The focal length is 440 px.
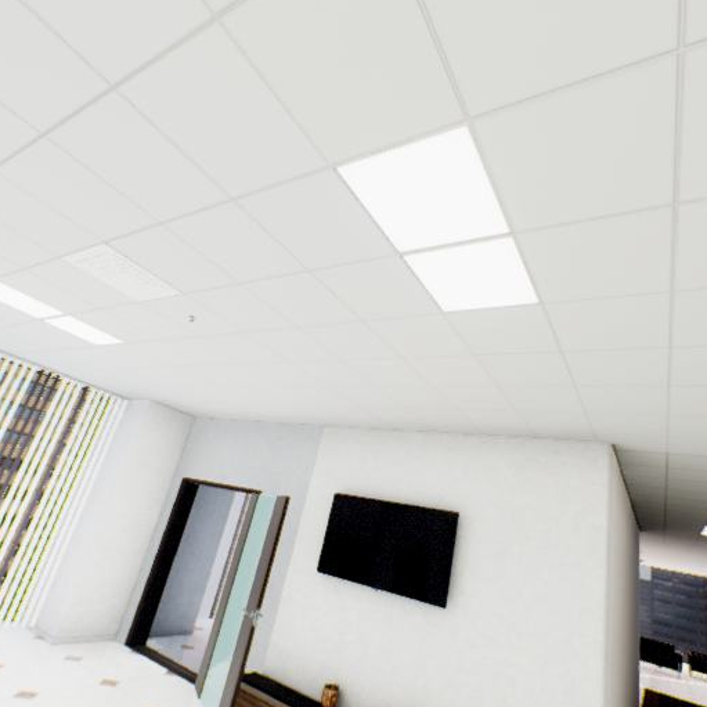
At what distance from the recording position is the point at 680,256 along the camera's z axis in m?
1.53

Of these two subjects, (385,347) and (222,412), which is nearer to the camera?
(385,347)

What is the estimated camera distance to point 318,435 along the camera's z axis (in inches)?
211

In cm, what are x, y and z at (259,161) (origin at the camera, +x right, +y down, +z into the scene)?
(-33, -67, 163)

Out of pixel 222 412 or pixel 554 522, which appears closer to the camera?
pixel 554 522

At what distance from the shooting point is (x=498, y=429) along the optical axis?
3.94m

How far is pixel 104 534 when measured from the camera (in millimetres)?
5689

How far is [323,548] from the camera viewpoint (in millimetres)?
4557

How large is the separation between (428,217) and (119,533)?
19.8 ft

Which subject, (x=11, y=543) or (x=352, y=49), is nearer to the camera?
(x=352, y=49)

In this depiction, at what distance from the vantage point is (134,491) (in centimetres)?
603

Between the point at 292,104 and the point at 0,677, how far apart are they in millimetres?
5542

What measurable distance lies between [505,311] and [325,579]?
360 cm

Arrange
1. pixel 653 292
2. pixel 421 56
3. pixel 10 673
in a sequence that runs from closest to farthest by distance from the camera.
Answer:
pixel 421 56, pixel 653 292, pixel 10 673

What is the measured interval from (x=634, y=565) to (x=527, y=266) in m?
6.88

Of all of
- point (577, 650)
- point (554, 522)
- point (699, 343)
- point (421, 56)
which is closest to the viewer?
point (421, 56)

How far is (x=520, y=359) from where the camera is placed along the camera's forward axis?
2.55m

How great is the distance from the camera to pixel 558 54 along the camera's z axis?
1.06 metres

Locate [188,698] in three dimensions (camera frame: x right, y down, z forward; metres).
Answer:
(-1.65, 3.49, 4.40)

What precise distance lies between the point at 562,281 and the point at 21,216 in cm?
265

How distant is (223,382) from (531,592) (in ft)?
11.2

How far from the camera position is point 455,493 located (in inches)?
162

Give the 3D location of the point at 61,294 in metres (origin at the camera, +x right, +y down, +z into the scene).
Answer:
(-2.04, -0.41, 3.29)
